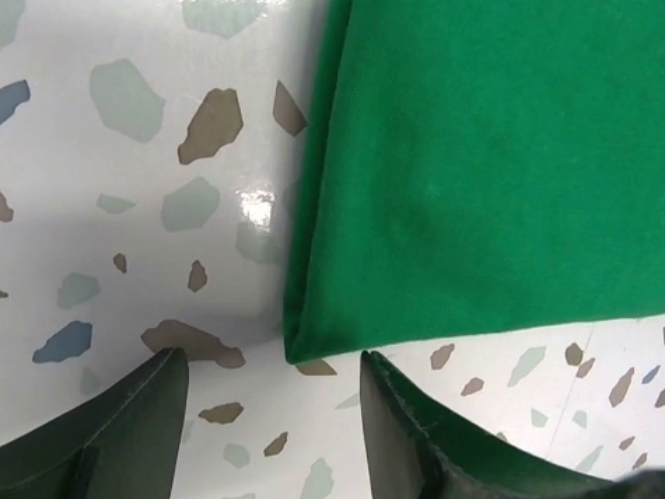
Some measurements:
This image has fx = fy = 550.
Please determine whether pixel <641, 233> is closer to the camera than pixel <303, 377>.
No.

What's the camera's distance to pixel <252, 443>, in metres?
0.171 m.

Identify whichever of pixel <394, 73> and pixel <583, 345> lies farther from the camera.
Pixel <583, 345>.

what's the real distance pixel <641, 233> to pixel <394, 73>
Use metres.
0.121 m.

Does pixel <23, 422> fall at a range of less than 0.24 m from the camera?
Yes.

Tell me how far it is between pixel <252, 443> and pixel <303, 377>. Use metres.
0.027 m.

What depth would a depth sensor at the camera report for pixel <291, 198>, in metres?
0.146 m.

